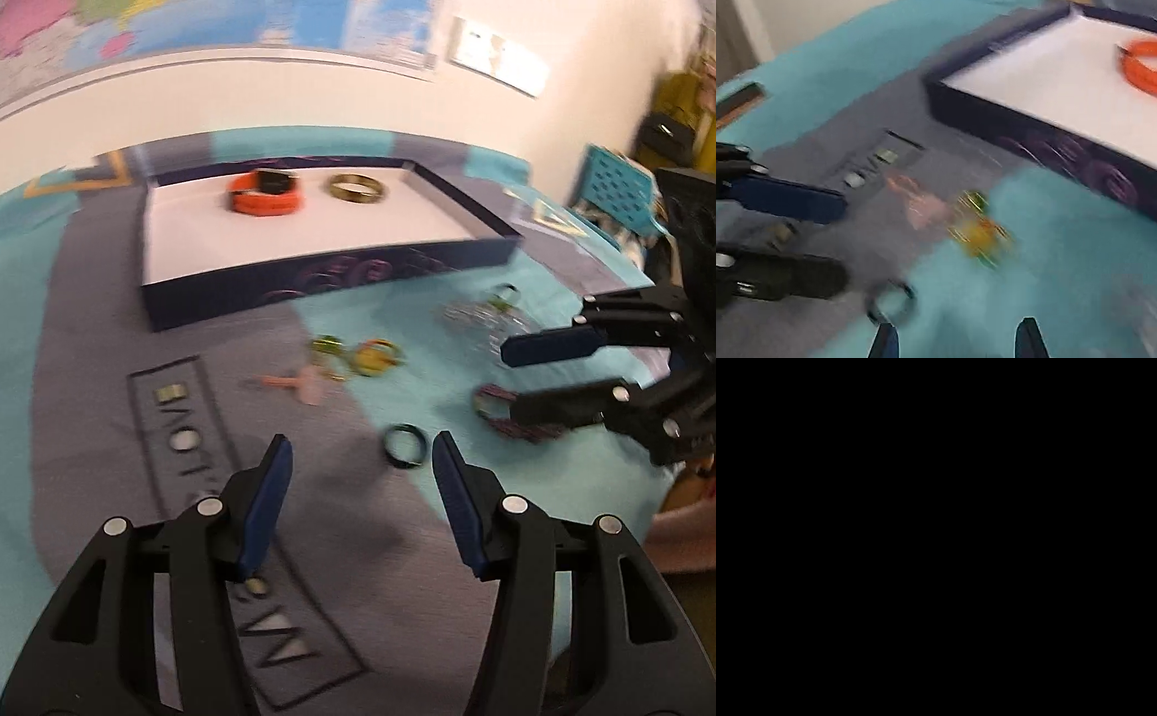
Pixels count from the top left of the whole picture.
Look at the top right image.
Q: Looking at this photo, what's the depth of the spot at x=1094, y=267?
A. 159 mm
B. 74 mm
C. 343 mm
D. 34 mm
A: A. 159 mm
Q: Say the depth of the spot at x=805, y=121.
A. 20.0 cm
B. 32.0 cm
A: B. 32.0 cm
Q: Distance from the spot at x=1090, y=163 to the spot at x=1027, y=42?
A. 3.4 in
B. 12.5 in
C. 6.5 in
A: C. 6.5 in
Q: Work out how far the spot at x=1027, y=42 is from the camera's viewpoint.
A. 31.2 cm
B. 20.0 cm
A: A. 31.2 cm
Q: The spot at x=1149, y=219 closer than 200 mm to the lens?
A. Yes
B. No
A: A. Yes
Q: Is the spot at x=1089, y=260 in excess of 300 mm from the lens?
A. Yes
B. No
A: B. No
